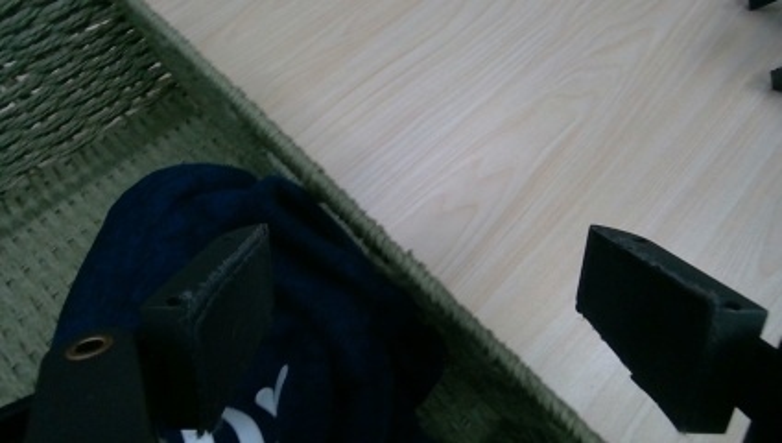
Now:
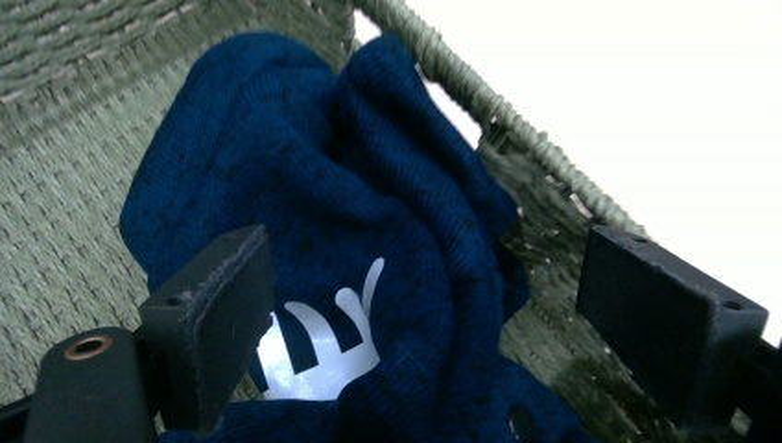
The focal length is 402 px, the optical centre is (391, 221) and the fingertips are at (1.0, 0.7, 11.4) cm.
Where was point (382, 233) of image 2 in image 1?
[289, 342]
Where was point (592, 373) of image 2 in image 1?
[519, 433]
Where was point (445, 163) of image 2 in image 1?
[336, 278]
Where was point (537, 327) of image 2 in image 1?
[465, 391]
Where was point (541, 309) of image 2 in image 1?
[467, 373]
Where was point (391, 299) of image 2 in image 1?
[289, 409]
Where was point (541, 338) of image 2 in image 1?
[469, 402]
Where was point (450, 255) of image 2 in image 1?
[338, 364]
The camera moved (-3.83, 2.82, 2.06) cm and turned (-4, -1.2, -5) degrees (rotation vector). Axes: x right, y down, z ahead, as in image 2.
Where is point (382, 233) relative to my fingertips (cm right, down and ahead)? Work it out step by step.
Same point in image 1: (289, 342)
Lens distortion: small
Corrected for the turn = (289, 342) rotated by (4, 1.2, 5) degrees = (291, 303)
Disparity in x = 291 − 382 = -91 px
Pixels from centre = 291 − 391 = -100 px
Depth = (focal length × move right − pixels from centre × move ahead) ÷ disparity = (402 × (-3.83) − (-100) × 2.06) ÷ (-91) = (-1539.66 − (-206)) ÷ (-91) = -1333.66 ÷ (-91) = 14.7 cm
Right of the camera = (x − centre x) × depth ÷ focal length = (382 − 391) × 14.7 ÷ 402 = -0.3 cm
Down from the camera = (y − centre y) × depth ÷ focal length = (233 − 221) × 14.7 ÷ 402 = 0.4 cm
From the fingertips = (right, down, depth) − fingertips = (-0.3, 0.4, 14.7) − (1.0, 0.7, 11.4) = (-1.3, -0.3, 3.3) cm
If I closed now, would that point be between the fingertips? no
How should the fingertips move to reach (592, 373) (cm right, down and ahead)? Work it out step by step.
Same point in image 1: (519, 433)
Lens distortion: small
Corrected for the turn = (519, 433) rotated by (4, 1.2, 5) degrees = (506, 410)
Disparity in x = 506 − 592 = -86 px
Pixels from centre = 506 − 391 = 115 px
Depth = (focal length × move right − pixels from centre × move ahead) ÷ disparity = (402 × (-3.83) − 115 × 2.06) ÷ (-86) = (-1539.66 − 236.9) ÷ (-86) = -1776.56 ÷ (-86) = 20.7 cm
Right of the camera ≈ 10.5 cm
Down from the camera ≈ 7.9 cm
From the fingertips = (right, down, depth) − fingertips = (10.5, 7.9, 20.7) − (1.0, 0.7, 11.4) = (9.5, 7.2, 9.3) cm
If I closed now, would that point be between the fingertips? no
